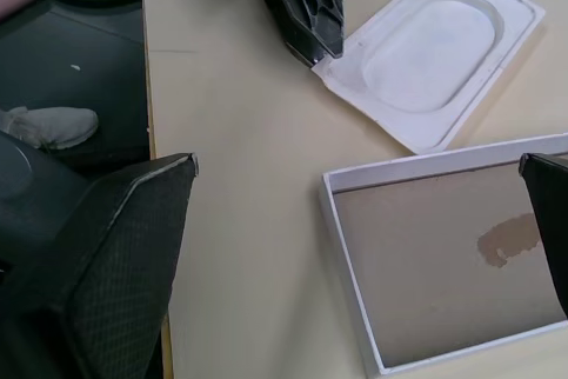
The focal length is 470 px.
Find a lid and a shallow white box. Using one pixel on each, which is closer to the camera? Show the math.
Lid: pixel (420, 65), depth ≈ 30.6 cm
Shallow white box: pixel (443, 270), depth ≈ 22.3 cm
Depths: 22.3 < 30.6
Closer: shallow white box
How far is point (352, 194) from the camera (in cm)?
24.1
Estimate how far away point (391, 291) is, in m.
0.214
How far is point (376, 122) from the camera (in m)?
0.275
